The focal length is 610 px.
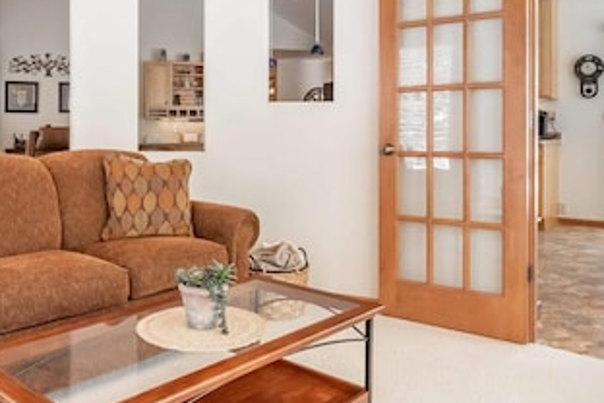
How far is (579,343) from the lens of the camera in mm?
3262

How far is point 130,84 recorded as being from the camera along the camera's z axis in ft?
12.2

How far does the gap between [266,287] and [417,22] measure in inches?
72.8

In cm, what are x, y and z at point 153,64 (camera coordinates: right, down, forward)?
(-172, -157, 680)

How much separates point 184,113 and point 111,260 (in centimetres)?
450

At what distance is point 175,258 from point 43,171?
2.69ft

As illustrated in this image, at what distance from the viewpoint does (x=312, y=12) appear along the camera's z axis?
6.50 m

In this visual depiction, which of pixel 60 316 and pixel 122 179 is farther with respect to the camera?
pixel 122 179

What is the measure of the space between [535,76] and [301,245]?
5.47ft

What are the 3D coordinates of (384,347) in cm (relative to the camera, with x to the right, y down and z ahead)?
(38, 70, 305)

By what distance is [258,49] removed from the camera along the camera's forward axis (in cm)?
384

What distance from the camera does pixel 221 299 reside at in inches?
72.1

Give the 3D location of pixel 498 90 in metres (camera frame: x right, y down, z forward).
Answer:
(0.99, -0.58, 3.24)

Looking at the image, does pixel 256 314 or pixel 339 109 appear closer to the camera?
pixel 256 314

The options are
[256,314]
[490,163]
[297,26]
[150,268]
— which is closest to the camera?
[256,314]

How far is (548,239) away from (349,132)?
3.48 metres

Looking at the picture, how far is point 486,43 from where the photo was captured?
3.26 meters

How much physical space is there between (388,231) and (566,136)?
4.47 metres

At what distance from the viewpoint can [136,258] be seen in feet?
8.73

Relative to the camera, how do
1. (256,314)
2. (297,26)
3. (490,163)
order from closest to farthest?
1. (256,314)
2. (490,163)
3. (297,26)

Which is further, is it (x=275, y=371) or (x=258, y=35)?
(x=258, y=35)

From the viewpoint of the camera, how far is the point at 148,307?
2.09 m

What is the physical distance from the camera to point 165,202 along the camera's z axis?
3.15m
